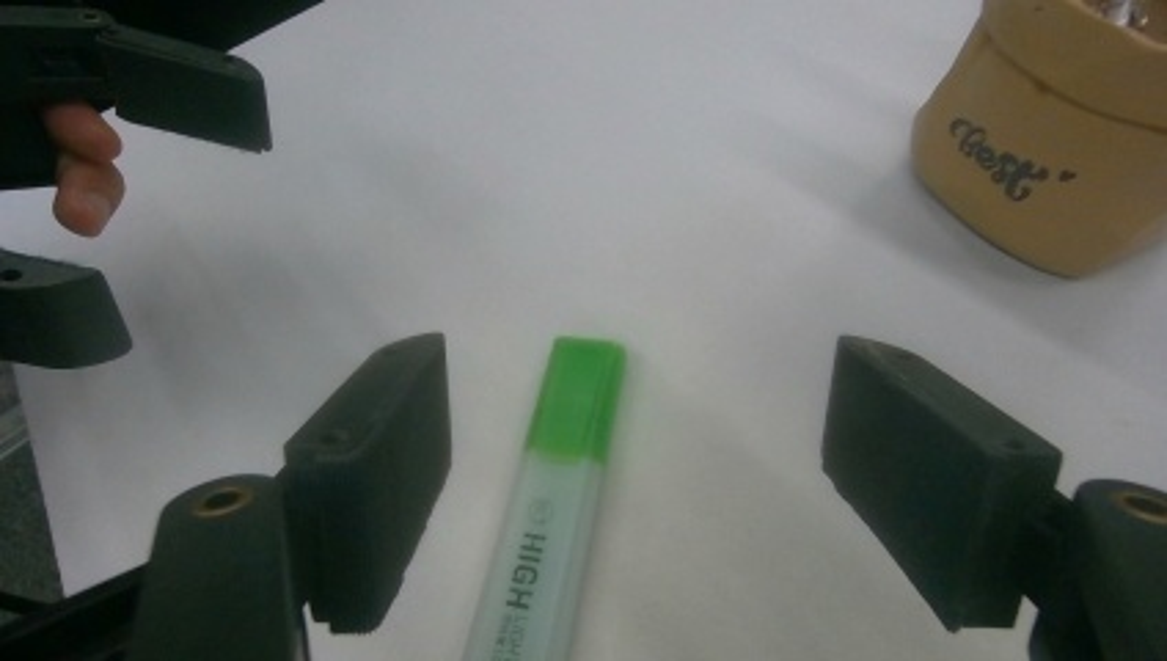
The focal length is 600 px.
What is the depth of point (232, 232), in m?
0.261
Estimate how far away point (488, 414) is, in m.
0.195
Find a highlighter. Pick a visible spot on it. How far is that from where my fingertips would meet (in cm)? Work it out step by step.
Where the fingertips would meet: at (629, 376), depth ≈ 11.2 cm
Highlighter: at (551, 508), depth ≈ 16.1 cm
Forward = object depth - fingertip depth = 16.1 - 11.2 = 4.9 cm
Right of the fingertips ≈ -1.7 cm
Down from the fingertips ≈ 3.9 cm
Straight-line distance = √(forward² + right² + down²) = √(4.9² + (-1.7)² + 3.9²) = 6.5 cm
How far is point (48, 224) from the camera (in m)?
0.284
